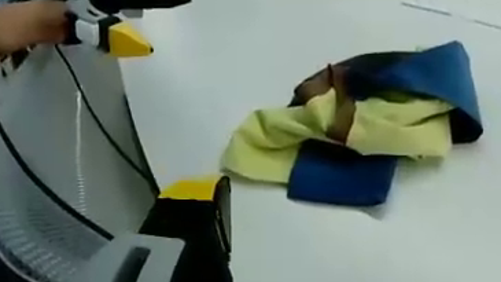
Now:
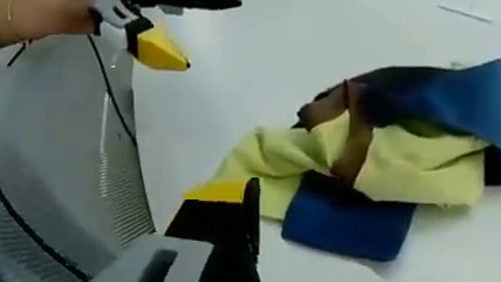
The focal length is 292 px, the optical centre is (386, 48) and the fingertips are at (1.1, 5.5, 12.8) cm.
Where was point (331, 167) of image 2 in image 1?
[326, 130]
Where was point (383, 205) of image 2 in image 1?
[371, 159]
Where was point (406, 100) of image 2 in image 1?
[381, 77]
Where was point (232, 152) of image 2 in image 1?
[237, 131]
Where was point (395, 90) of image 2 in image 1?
[372, 70]
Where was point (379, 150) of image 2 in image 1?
[364, 115]
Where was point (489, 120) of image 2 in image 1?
[451, 88]
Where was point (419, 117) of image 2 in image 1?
[393, 88]
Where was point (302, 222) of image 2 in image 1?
[303, 182]
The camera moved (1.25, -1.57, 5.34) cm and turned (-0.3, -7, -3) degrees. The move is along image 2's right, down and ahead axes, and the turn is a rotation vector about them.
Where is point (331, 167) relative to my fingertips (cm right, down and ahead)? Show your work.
In image 1: (326, 130)
Lens distortion: too large to triangulate
Depth ≈ 19.1 cm
Right of the camera ≈ -3.9 cm
Down from the camera ≈ 8.3 cm
From the fingertips = (right, down, depth) - fingertips = (-3.9, 8.3, 19.1) - (1.1, 5.5, 12.8) = (-5.0, 2.8, 6.3) cm
Would closing now pinch that exact spot? no
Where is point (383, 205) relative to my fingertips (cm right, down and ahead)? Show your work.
In image 1: (371, 159)
Lens distortion: too large to triangulate
Depth ≈ 18.3 cm
Right of the camera ≈ -0.2 cm
Down from the camera ≈ 10.9 cm
From the fingertips = (right, down, depth) - fingertips = (-0.2, 10.9, 18.3) - (1.1, 5.5, 12.8) = (-1.3, 5.4, 5.5) cm
Would closing now pinch that exact spot? no
